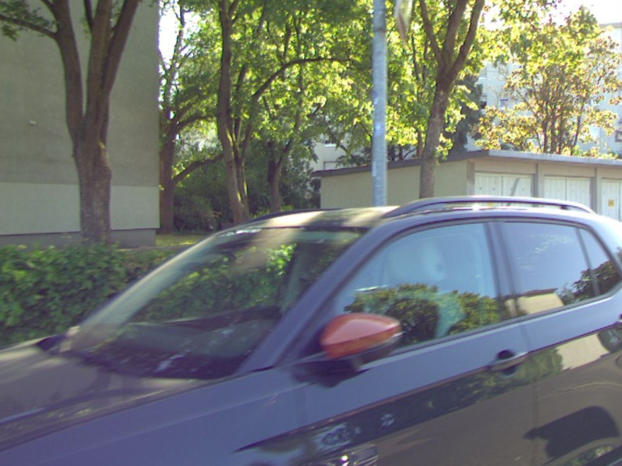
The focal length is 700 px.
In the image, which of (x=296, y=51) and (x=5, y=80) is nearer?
(x=296, y=51)

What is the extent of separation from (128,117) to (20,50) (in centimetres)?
480

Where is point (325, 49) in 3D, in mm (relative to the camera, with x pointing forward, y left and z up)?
(15189, -334, 3852)

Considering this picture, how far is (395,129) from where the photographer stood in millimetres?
26893

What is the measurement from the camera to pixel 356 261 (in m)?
3.29

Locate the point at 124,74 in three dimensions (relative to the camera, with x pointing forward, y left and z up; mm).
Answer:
(23528, 6164, 5088)

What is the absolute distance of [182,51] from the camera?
30.1 metres

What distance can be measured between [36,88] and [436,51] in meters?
13.0

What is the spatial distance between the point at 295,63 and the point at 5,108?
26.0 feet

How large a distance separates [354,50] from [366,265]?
12400 mm

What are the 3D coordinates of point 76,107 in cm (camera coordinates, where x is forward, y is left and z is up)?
(1334, 438, 227)

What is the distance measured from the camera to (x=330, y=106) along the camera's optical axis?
95.5 feet

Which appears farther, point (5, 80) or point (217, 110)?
point (5, 80)

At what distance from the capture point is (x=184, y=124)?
42706 mm

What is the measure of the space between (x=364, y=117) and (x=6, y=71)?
1128 centimetres

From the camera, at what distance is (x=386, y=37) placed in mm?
5491

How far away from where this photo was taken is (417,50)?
44.3 ft

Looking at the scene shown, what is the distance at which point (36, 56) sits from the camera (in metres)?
19.9

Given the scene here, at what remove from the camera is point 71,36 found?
1329 centimetres

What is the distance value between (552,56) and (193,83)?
43.7ft
